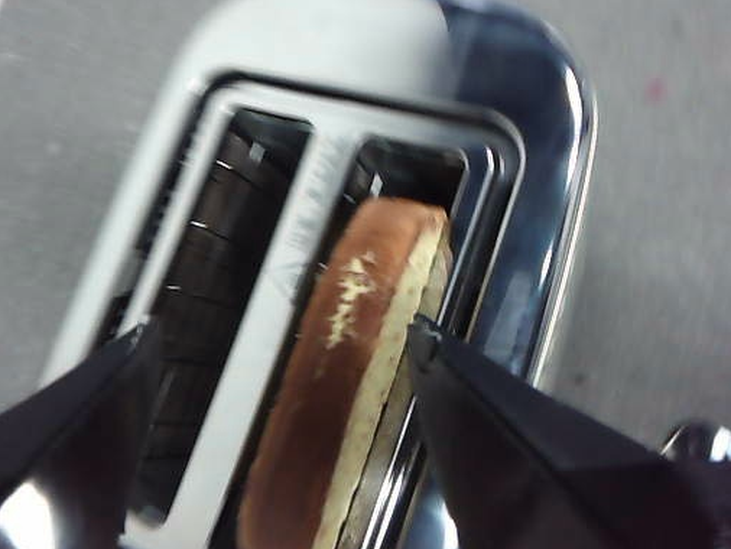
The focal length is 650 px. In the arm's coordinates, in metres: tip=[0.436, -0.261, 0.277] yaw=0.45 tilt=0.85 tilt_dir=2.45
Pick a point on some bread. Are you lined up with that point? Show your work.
Bread: pixel (387, 259)
Spot straight below the gripper: (328, 355)
Gap right in the picture ≈ 0.014 m
Gap up in the picture ≈ 0.023 m
Picture right, in the arm's axes = (cos(yaw), sin(yaw)) = (cos(0.45), sin(0.45)) = (0.900, 0.435)
Picture up, in the arm's axes = (-sin(yaw), cos(yaw)) = (-0.435, 0.900)
Move = gap right * picture right + gap up * picture up = 0.014 * (0.900, 0.435) + 0.023 * (-0.435, 0.900) = (0.003, 0.027) m
Target = tip + move = (0.436, -0.261) + (0.003, 0.027) = (0.439, -0.234) m
Distance to move = sqrt(0.003^2 + 0.027^2) = 0.027 m
Lined up (within 0.02 m)? 0.027 >= 0.02, so no
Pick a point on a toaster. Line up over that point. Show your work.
Toaster: pixel (318, 96)
Spot straight below the gripper: (328, 355)
Gap right in the picture ≈ -0.017 m
Gap up in the picture ≈ 0.097 m
Picture right, in the arm's axes = (cos(yaw), sin(yaw)) = (cos(0.45), sin(0.45)) = (0.900, 0.435)
Picture up, in the arm's axes = (-sin(yaw), cos(yaw)) = (-0.435, 0.900)
Move = gap right * picture right + gap up * picture up = -0.017 * (0.900, 0.435) + 0.097 * (-0.435, 0.900) = (-0.057, 0.080) m
Target = tip + move = (0.436, -0.261) + (-0.057, 0.080) = (0.379, -0.181) m
Distance to move = sqrt((-0.057)^2 + 0.080^2) = 0.098 m
Lined up already (within 0.02 m)? 0.098 >= 0.02, so no
